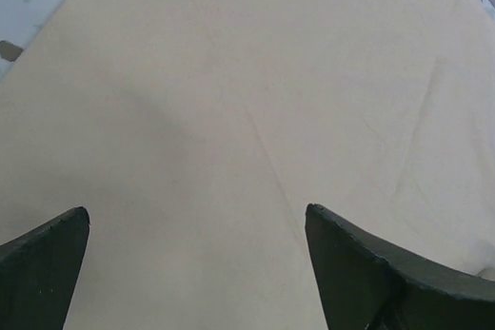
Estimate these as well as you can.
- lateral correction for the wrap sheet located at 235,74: Right by 2.2 cm.
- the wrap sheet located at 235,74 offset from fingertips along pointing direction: 14.2 cm.
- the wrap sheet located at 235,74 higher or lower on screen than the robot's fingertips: Higher.
